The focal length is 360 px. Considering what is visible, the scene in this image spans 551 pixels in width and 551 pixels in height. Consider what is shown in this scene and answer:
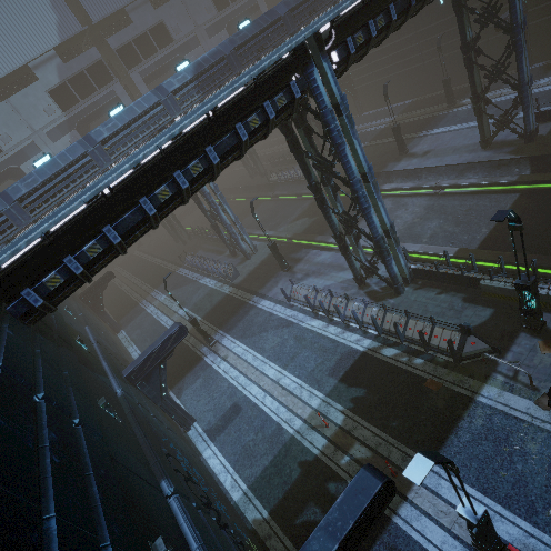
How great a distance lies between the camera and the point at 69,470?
4.94 m

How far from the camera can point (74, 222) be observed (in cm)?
933

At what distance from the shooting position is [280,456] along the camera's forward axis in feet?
47.5

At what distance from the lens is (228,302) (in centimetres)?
2669

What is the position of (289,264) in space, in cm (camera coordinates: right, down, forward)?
(96, -67, 2652)

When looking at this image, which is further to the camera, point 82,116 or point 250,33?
point 82,116

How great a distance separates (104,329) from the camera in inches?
1054

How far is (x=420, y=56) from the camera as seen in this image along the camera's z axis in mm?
37762

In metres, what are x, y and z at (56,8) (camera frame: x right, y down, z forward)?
(-24.65, -29.70, 40.53)

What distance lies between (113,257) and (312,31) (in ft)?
31.9

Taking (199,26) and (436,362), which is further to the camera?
(199,26)

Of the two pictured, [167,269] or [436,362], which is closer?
[436,362]

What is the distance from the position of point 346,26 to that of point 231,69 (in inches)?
606

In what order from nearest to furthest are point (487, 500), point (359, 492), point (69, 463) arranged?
point (69, 463)
point (359, 492)
point (487, 500)

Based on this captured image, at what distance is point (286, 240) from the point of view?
1261 inches

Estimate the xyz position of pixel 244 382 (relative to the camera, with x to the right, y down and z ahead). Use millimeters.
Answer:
(-1701, 5910, 18976)

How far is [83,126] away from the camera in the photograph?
43.5 meters

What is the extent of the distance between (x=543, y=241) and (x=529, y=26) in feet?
75.3

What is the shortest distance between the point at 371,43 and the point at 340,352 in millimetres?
13100

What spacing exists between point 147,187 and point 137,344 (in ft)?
70.8

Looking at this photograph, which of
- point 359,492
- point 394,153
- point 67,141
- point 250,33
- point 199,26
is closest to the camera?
point 359,492

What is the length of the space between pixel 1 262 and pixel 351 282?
17116mm

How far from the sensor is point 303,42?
1287cm
